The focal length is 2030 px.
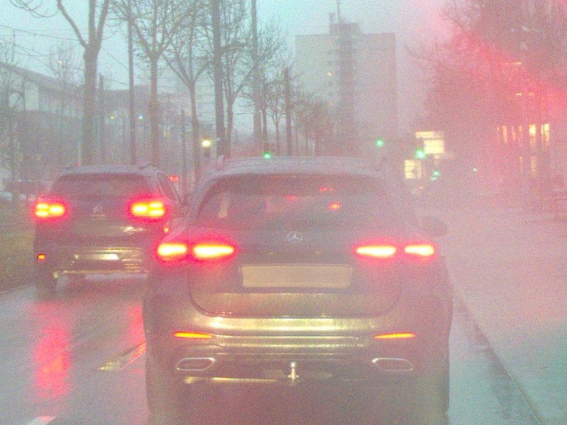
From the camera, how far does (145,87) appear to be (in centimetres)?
1138

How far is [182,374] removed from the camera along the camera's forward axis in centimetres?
1142

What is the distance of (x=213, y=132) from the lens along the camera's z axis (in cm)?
1142

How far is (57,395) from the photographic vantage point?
11.3 m

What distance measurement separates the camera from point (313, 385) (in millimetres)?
11393

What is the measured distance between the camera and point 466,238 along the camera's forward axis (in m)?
11.4

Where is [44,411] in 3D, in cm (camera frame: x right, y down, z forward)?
(-133, 110, 1130)

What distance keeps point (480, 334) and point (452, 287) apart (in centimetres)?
31

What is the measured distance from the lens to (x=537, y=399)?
11.3 meters

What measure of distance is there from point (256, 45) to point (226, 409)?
2045 millimetres

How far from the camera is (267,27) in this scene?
11419 millimetres

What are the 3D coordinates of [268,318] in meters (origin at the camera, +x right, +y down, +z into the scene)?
(-0.09, 0.59, 11.42)

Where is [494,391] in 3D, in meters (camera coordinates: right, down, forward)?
(1.18, 1.00, 11.35)

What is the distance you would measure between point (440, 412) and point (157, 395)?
1582mm

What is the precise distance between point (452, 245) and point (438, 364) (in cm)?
67

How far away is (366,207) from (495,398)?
1.29m

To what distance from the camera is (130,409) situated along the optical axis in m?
11.3

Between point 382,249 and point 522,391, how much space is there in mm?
1114
